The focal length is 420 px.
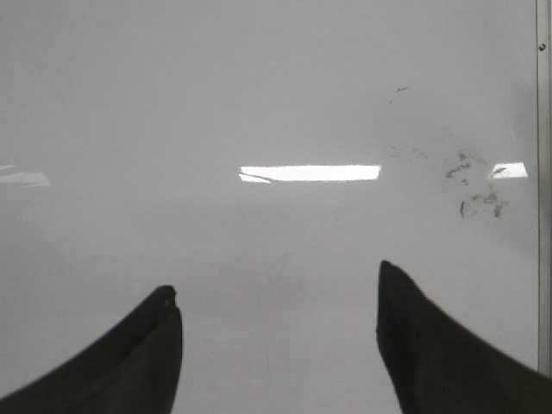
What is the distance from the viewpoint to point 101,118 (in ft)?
1.256

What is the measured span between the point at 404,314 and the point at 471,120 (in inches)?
13.17

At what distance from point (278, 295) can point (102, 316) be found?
0.533ft

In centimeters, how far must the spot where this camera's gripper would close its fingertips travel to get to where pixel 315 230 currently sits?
26.9

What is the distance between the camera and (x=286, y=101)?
381 millimetres

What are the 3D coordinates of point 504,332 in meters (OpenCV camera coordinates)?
(0.207, 0.121, 0.383)

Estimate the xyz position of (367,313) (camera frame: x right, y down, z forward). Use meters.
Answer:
(0.085, 0.105, 0.383)

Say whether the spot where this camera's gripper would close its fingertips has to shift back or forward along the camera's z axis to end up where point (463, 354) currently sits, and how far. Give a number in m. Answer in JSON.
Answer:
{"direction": "back", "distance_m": 0.040}

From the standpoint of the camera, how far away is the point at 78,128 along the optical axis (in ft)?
1.260

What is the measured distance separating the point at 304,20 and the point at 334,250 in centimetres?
20.7

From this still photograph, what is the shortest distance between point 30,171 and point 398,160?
0.331 meters

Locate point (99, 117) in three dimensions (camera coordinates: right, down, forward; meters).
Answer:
(-0.155, -0.071, 0.383)

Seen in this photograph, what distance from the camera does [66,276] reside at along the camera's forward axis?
0.392 m

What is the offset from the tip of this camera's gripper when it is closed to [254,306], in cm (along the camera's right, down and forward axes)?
(-2.0, 6.7, 26.8)

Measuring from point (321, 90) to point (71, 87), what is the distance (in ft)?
0.733

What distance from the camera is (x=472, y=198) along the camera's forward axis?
0.382 m

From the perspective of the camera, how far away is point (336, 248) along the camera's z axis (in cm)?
38.3

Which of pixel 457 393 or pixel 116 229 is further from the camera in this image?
pixel 116 229

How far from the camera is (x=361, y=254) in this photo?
383mm

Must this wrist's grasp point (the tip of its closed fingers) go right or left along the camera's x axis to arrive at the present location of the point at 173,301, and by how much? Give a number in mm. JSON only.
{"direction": "left", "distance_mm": 28}

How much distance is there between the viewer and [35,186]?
38.8 centimetres

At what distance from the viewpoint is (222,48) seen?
14.98 inches

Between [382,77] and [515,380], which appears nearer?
[515,380]

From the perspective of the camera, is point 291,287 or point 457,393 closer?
point 457,393
